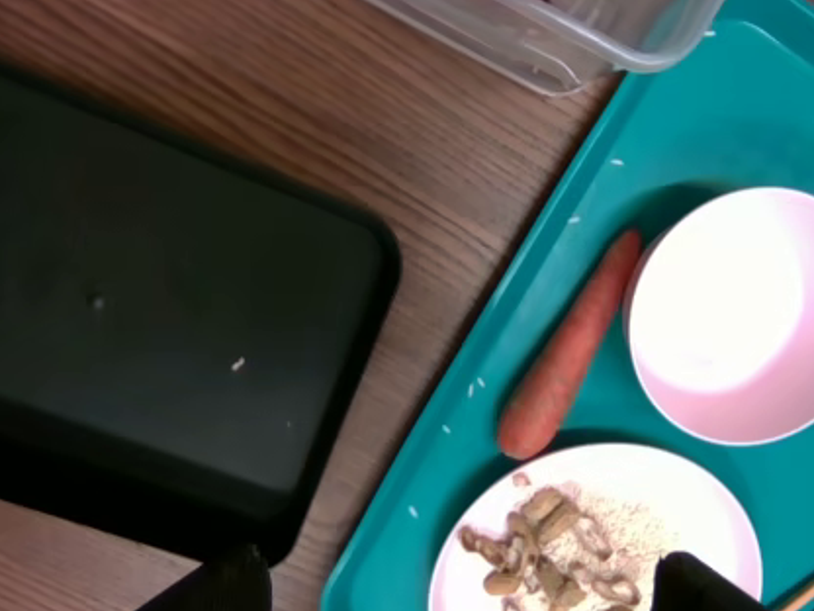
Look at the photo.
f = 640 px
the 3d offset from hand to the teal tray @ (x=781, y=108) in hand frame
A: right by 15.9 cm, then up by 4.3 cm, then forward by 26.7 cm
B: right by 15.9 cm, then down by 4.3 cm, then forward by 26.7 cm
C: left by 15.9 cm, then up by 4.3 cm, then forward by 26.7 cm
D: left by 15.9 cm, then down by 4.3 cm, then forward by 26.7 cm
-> A
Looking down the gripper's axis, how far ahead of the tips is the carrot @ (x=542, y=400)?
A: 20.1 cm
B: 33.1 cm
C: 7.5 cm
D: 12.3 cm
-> A
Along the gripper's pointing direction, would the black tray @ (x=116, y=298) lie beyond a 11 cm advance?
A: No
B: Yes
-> B
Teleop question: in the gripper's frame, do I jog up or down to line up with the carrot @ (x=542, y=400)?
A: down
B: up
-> A
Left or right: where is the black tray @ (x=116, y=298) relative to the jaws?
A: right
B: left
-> B
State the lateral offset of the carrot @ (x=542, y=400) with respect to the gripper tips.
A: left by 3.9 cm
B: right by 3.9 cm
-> B
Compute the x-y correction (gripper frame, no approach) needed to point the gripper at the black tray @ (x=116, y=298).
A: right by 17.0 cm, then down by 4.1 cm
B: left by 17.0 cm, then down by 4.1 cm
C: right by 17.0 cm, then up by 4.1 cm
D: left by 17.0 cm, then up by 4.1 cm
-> B
